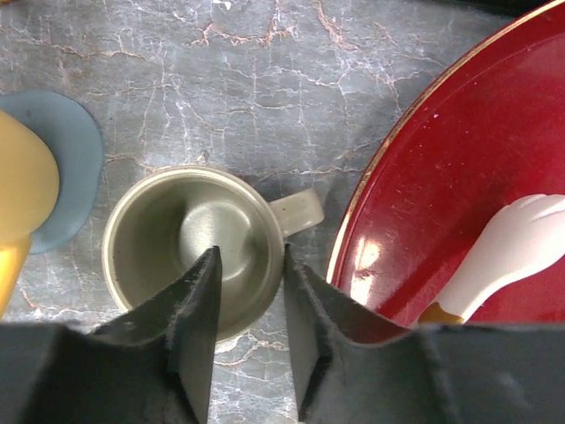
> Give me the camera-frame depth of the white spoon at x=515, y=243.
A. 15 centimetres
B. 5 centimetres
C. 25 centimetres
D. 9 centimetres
A
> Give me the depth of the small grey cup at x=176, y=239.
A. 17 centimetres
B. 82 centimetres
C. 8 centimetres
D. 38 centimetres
A
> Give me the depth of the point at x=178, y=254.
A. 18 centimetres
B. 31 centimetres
A
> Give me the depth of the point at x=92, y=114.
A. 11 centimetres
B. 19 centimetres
B
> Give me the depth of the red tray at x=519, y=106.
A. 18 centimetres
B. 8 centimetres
A
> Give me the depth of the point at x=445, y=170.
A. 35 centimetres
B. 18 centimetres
B
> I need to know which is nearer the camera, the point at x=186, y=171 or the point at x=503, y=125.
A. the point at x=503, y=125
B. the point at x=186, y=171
B
